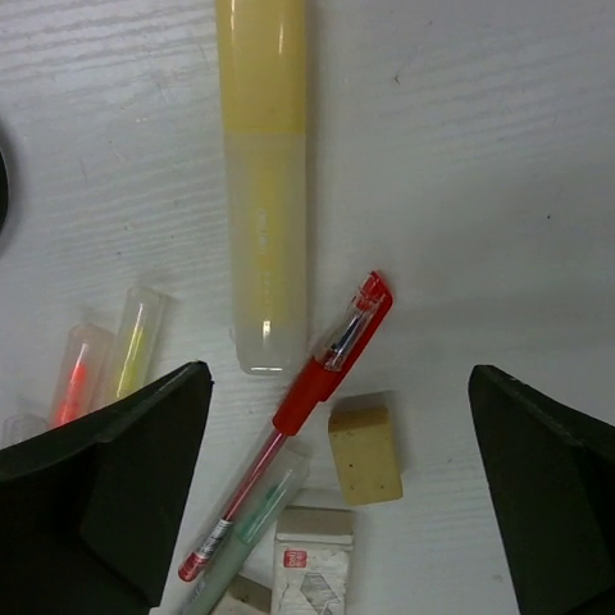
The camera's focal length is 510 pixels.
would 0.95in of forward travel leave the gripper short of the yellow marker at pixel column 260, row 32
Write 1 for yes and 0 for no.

1

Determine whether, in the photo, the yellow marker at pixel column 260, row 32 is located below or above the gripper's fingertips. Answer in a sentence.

The yellow marker at pixel column 260, row 32 appears above the gripper's fingertips in the photo.

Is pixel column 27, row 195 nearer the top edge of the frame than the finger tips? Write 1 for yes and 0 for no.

1.

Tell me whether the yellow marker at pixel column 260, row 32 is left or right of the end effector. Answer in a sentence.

The side of the gripper that the yellow marker at pixel column 260, row 32 is on is the left.

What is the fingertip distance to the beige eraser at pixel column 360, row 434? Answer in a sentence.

The Euclidean distance from the gripper fingertips to the beige eraser at pixel column 360, row 434 is 3.4cm.

